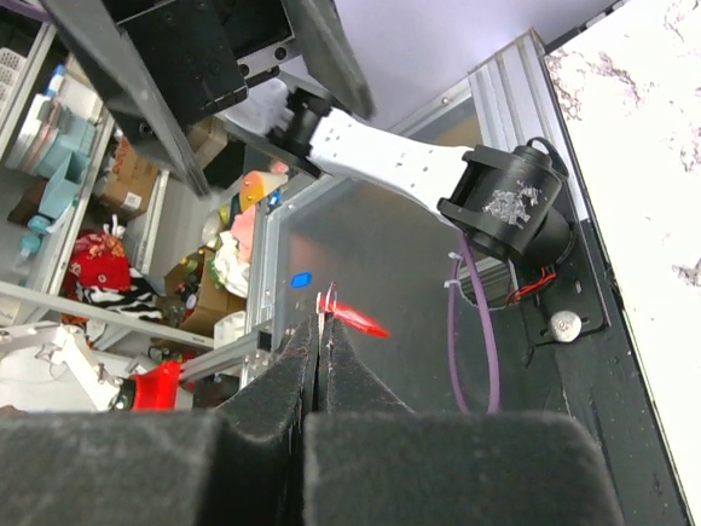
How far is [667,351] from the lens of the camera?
0.376 meters

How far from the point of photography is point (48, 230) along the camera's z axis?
75.74 inches

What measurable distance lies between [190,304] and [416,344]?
1686 mm

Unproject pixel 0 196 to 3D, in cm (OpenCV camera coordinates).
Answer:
(-150.4, -28.5, 199.7)

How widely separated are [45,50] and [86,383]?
1865 millimetres

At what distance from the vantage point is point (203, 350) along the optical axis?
2074 millimetres

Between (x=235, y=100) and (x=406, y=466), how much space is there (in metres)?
0.223

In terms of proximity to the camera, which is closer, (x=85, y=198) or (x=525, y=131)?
(x=525, y=131)

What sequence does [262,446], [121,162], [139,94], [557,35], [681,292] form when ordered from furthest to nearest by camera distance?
[121,162] > [557,35] > [681,292] > [139,94] > [262,446]

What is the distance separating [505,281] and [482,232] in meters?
0.135

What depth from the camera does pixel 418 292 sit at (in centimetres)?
58.3

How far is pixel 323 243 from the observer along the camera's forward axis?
2.497 feet

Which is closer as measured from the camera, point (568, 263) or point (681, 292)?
point (681, 292)

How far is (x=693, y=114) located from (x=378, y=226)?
37.7 cm

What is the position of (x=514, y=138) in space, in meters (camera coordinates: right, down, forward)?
(0.192, -0.146, 0.558)

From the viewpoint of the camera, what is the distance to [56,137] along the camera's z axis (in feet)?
6.078

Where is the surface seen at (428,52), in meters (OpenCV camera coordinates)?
(0.102, -0.276, 0.622)

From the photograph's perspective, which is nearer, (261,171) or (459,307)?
(459,307)

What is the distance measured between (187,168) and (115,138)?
224.8 cm

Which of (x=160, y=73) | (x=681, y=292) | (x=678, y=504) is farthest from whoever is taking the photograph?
(x=681, y=292)

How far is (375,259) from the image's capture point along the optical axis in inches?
26.01

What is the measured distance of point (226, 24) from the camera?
217mm

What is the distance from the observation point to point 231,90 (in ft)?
0.731
